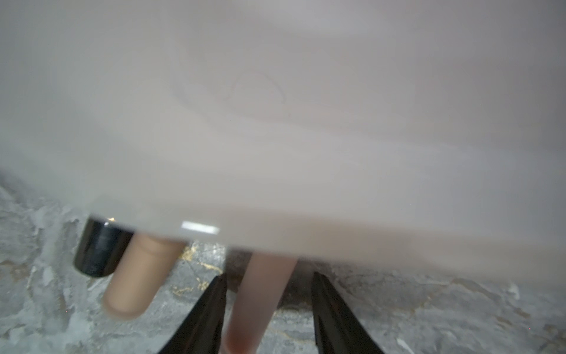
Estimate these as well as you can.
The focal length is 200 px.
The axial distance from the jaws to the storage box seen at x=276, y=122 is 2.5 centimetres.
Getting the TCP in line with the storage box takes 0.3 centimetres to the left and 6.8 centimetres up.
The lateral move that lines the hand up with the pale pink lipstick is 1.0 centimetres to the left.
In camera coordinates, the pale pink lipstick has a depth of 8.4 centimetres.
